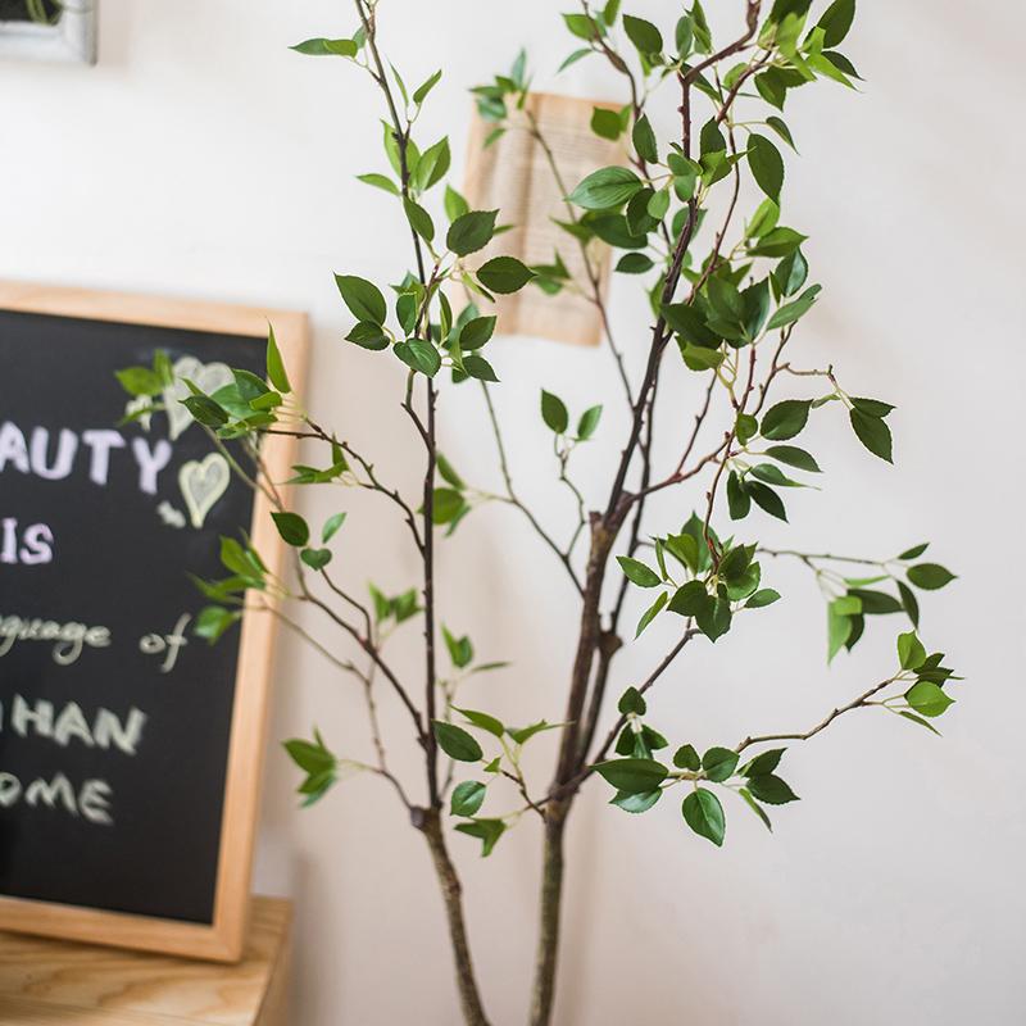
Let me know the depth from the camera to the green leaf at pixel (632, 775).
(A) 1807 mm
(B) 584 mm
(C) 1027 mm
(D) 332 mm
(C)
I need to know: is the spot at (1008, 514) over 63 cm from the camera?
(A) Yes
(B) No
(A)
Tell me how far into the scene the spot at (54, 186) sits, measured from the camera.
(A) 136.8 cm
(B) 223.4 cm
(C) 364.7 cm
(A)
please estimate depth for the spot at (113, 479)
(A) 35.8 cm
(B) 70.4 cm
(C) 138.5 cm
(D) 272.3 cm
(C)
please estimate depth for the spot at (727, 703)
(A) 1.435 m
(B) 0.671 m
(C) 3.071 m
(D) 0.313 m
(A)
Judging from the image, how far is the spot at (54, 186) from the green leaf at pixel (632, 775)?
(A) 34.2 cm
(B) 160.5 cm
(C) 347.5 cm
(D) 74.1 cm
(D)
